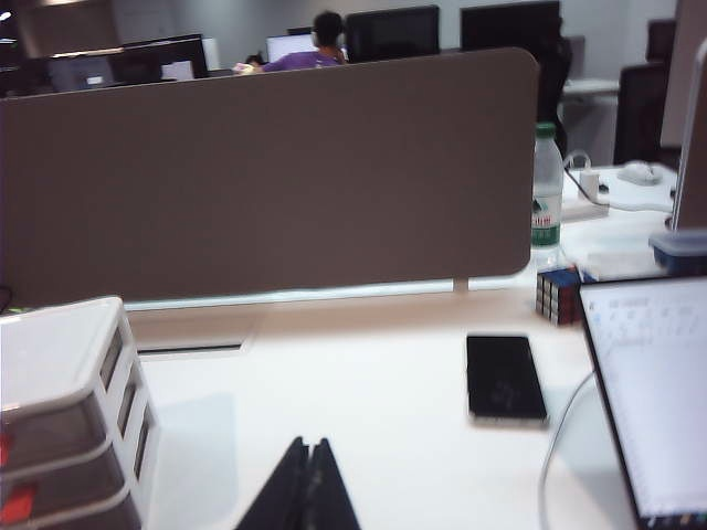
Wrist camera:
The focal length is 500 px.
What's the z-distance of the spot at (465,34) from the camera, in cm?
212 cm
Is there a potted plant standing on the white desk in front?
No, there isn't.
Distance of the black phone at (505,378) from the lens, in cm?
53 cm
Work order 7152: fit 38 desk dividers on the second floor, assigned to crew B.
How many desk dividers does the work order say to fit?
The work order says to fit 38 desk dividers.
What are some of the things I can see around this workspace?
Phone, puzzle cube, bottle, drawers, laptop, monitors, divider
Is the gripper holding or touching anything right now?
No, the gripper doesn't appear to be holding or touching anything.
